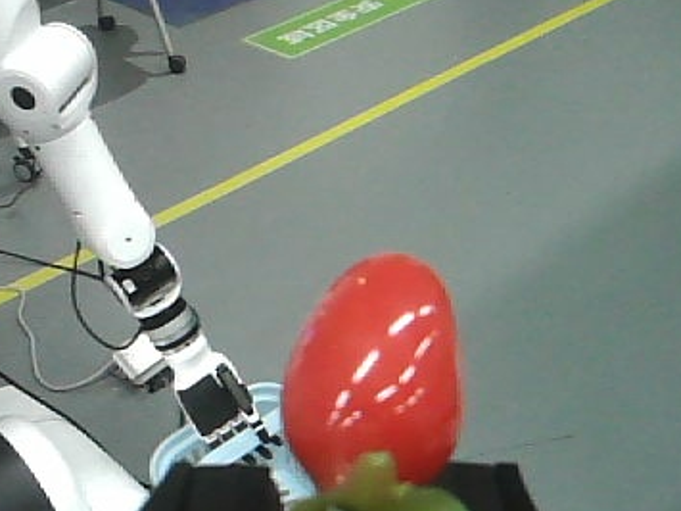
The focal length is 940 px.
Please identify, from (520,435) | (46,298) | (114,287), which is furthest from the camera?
(46,298)

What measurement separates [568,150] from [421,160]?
37.1cm

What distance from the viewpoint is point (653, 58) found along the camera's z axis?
108.43 inches

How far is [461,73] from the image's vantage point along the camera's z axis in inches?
110.88

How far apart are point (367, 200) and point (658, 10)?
4.490 ft

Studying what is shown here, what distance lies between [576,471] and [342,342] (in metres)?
1.507

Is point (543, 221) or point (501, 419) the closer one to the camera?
point (501, 419)

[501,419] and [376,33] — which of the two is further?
[376,33]

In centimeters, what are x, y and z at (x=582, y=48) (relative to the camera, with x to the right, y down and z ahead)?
(72.4, -61.9, 286.0)

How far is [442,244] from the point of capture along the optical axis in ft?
6.863

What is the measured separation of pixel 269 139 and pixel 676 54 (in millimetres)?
1204

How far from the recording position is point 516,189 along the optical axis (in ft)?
7.386

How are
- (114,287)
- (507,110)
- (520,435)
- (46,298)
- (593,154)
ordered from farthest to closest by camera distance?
(507,110), (593,154), (46,298), (520,435), (114,287)

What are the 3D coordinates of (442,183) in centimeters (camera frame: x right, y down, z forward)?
(24.7, -17.5, 231.2)

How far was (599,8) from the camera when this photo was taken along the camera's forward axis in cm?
309.6

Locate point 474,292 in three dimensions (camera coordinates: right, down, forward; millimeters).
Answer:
(276, 79, 1941)

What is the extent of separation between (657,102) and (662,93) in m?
0.058

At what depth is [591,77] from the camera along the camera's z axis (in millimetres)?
2692

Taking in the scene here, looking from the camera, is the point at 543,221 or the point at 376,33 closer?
the point at 543,221

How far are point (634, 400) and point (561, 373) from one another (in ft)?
0.454

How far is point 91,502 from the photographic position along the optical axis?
3.711 ft

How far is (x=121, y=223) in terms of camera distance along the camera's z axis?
98.7 centimetres

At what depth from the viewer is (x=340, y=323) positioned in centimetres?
11.2
